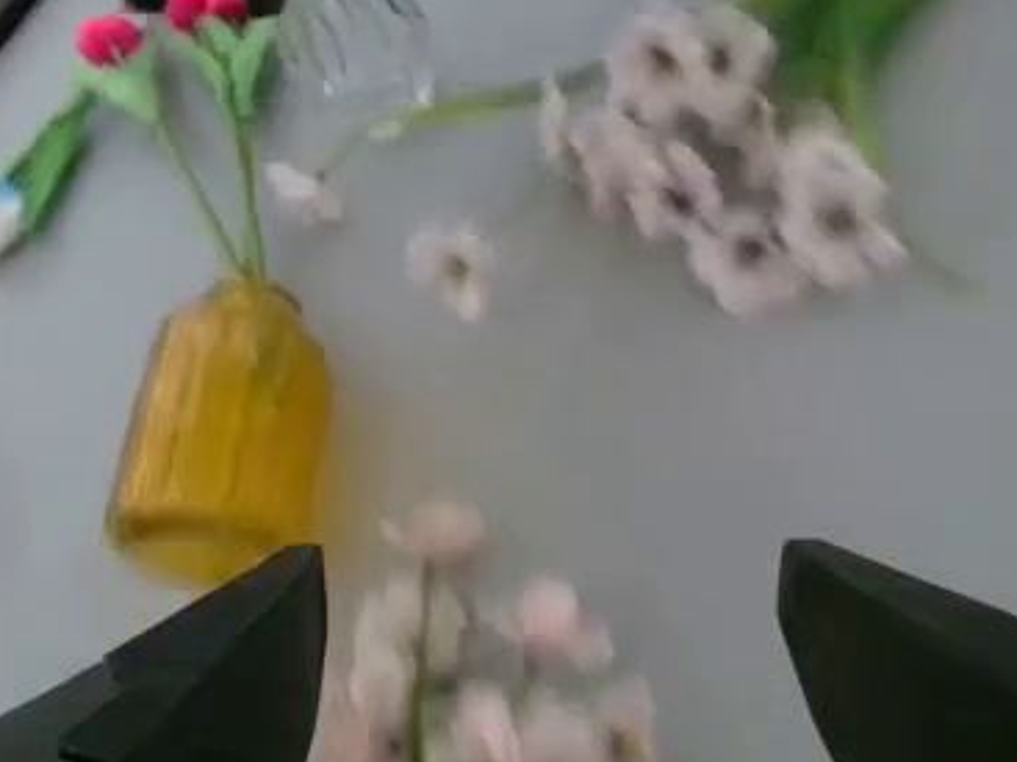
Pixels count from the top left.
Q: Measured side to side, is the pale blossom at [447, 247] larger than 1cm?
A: yep
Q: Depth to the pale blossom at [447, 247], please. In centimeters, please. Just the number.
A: 28.4
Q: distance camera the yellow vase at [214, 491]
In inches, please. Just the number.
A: 10.0
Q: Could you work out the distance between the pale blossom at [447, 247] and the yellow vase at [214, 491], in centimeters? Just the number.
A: 10.4
